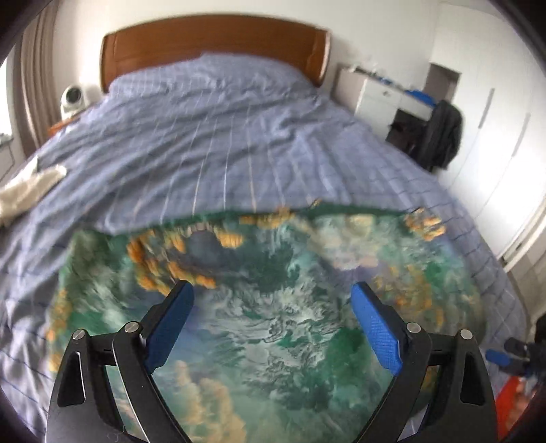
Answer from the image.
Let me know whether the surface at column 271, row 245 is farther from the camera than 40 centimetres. nope
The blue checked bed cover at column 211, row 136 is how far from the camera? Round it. 50 centimetres
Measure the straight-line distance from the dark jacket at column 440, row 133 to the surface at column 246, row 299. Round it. 205 centimetres
